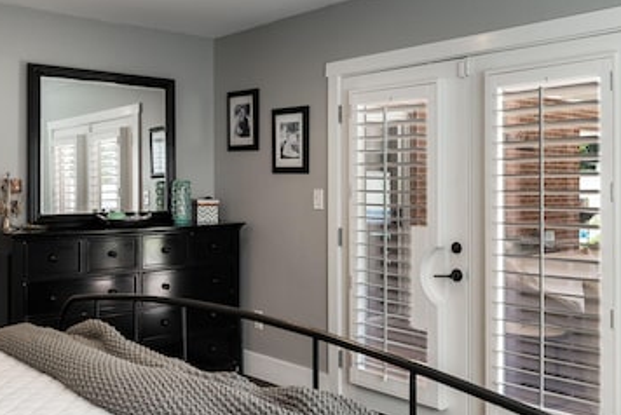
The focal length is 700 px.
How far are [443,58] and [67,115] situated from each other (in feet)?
7.52

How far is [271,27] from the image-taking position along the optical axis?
15.2 ft

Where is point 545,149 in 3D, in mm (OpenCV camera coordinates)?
(1048, -266, 3229)

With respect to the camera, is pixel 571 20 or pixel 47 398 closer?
pixel 47 398

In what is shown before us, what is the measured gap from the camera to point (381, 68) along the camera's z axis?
396 centimetres

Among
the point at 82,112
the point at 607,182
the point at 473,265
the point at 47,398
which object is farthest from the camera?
the point at 82,112

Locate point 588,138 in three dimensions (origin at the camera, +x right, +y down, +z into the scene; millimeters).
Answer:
(1189, -299, 3100)

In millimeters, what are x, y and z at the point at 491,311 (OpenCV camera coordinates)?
(862, 496, 3463)

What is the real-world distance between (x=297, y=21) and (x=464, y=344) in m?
2.22

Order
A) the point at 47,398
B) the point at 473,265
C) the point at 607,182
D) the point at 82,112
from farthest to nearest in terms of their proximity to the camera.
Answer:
the point at 82,112 > the point at 473,265 > the point at 607,182 > the point at 47,398

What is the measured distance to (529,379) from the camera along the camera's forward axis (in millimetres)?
3333

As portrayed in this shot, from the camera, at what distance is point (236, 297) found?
189 inches

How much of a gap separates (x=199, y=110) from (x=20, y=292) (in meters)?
1.90

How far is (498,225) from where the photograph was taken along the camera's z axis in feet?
11.2

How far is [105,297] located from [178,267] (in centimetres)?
186

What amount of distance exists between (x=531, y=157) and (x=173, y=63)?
104 inches

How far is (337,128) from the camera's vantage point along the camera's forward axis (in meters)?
4.19

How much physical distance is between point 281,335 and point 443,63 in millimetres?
2062

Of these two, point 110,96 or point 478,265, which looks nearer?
point 478,265

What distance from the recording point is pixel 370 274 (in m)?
4.05

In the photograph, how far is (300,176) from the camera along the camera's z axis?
445cm

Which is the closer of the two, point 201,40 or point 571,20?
point 571,20

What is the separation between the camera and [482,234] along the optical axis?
11.6 ft
